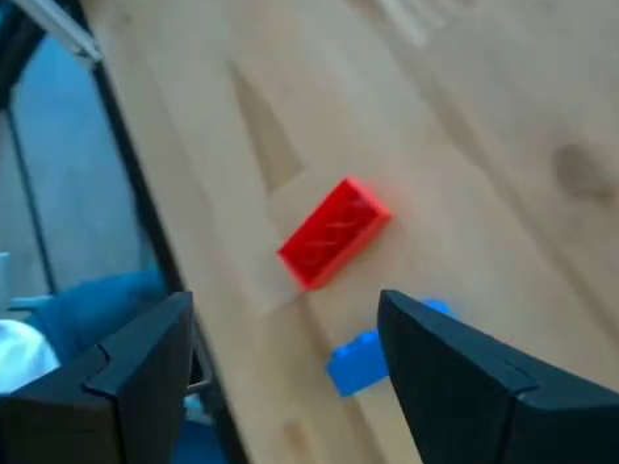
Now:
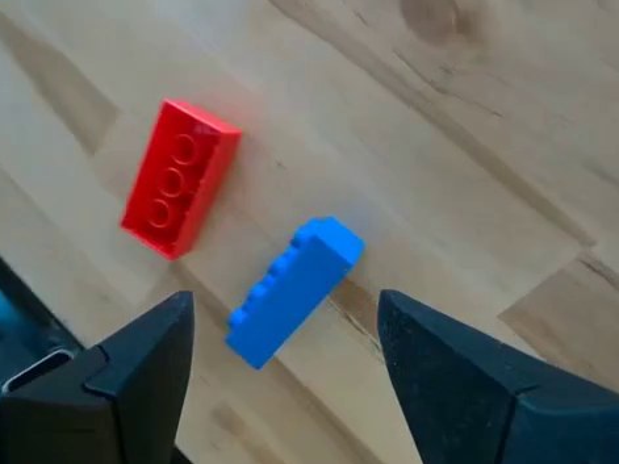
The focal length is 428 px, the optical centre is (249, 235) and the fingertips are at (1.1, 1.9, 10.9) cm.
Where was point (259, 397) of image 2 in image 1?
[327, 421]
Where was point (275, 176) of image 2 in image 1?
[407, 255]
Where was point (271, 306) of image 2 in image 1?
[371, 353]
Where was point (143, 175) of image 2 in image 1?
[308, 223]
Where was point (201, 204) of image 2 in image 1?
[344, 257]
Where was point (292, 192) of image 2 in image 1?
[417, 271]
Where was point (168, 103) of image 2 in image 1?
[347, 179]
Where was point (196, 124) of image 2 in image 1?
[361, 199]
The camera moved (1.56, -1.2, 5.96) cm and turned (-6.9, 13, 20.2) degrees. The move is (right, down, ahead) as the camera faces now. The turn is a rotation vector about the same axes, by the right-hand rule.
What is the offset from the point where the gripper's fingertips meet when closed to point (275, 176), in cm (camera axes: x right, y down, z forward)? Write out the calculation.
In image 1: (407, 255)
Lens distortion: small
Without the rotation = (407, 255) rotated by (6.9, -13, -20.2) degrees = (295, 168)
Parallax in x = 295 - 275 = 20 px
Pixels from centre = 295 - 249 = 46 px
Depth = (focal length * move right - pixels from centre * move ahead) / parallax = (428 * 1.56 - 46 * 5.96) / 20 = (667.68 - 274.16) / 20 = 393.52 / 20 = 19.7 cm
Right of the camera = (x - centre x) * depth / focal length = (275 - 249) * 19.7 / 428 = 1.2 cm
Down from the camera = (y - centre y) * depth / focal length = (176 - 235) * 19.7 / 428 = -2.7 cm
From the fingertips = (right, down, depth) - fingertips = (1.2, -2.7, 19.7) - (1.1, 1.9, 10.9) = (0.1, -4.6, 8.8) cm
Between the fingers? no
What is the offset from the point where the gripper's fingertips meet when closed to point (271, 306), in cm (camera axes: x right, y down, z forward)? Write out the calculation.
In image 1: (371, 353)
Lens distortion: small
Without the rotation = (371, 353) rotated by (6.9, -13, -20.2) degrees = (293, 266)
Parallax in y = 266 - 306 = -40 px
Pixels from centre = 266 - 235 = 31 px
Depth = (focal length * move down - pixels from centre * move ahead) / parallax = (428 * (-1.2) - 31 * 5.96) / (-40) = (-513.6 - 184.76) / (-40) = -698.36 / (-40) = 17.5 cm
Right of the camera = (x - centre x) * depth / focal length = (271 - 249) * 17.5 / 428 = 0.9 cm
Down from the camera = (y - centre y) * depth / focal length = (306 - 235) * 17.5 / 428 = 2.9 cm
From the fingertips = (right, down, depth) - fingertips = (0.9, 2.9, 17.5) - (1.1, 1.9, 10.9) = (-0.2, 1.0, 6.6) cm
Between the fingers? no
